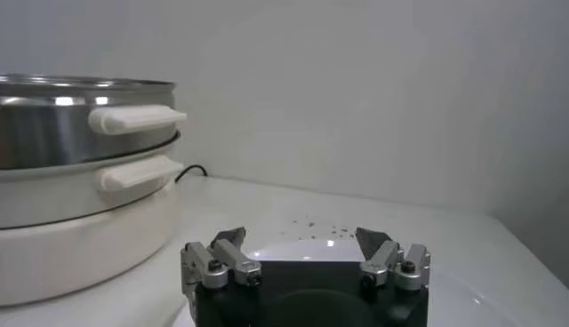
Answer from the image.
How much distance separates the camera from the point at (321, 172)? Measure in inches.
24.8 inches.
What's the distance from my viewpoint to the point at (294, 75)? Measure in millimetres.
593 millimetres.
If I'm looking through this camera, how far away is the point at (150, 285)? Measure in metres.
0.332 metres.
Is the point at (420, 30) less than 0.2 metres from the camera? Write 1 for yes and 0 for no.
0
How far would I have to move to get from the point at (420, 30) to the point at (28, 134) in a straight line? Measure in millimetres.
562 millimetres.
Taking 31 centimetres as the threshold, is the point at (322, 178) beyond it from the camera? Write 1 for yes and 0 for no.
1
